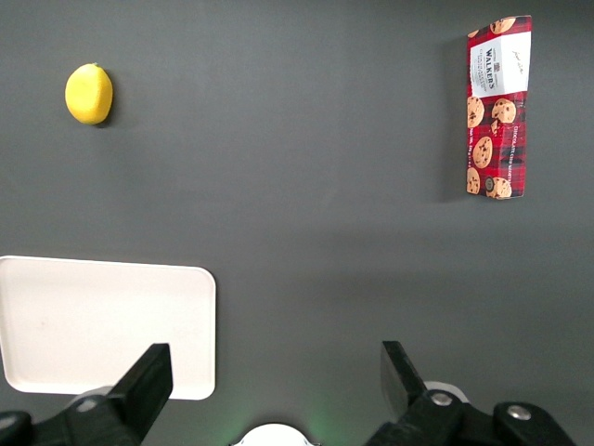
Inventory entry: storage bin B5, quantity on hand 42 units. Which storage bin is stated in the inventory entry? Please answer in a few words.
Storage bin B5
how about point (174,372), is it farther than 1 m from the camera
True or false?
False.
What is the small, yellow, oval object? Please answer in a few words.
A lemon
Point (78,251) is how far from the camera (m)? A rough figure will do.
0.60 m.
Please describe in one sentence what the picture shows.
The picture shows a lemon, a red tartan box of Walkers cookies and a pale rectangular tray on a dark grey surface, with black gripper parts visible along the bottom edge.
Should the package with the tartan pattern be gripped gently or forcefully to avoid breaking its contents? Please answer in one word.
Gently
